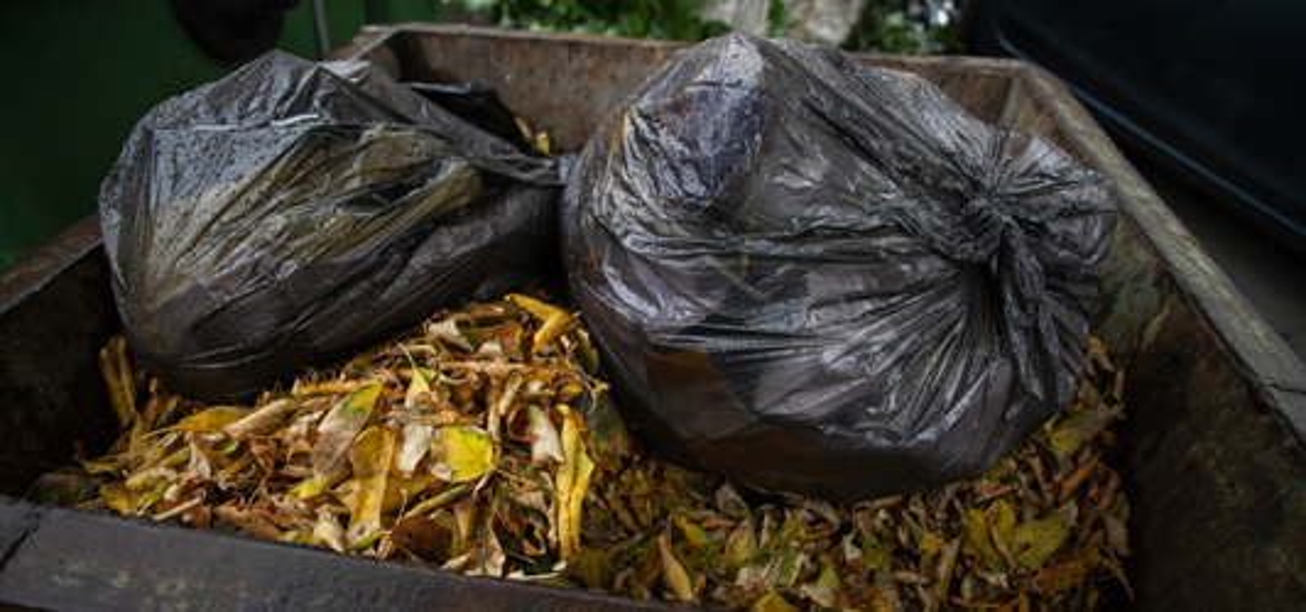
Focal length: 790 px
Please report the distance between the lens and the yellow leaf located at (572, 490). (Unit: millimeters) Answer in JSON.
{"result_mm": 789}
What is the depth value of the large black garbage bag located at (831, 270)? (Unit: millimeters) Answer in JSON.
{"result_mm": 746}
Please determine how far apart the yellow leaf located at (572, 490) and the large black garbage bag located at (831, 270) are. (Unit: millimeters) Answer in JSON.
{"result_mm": 333}
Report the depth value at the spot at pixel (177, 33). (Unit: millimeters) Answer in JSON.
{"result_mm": 1108}
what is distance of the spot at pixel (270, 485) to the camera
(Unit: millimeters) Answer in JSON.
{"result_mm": 786}
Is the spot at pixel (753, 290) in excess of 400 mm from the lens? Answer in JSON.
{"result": true}
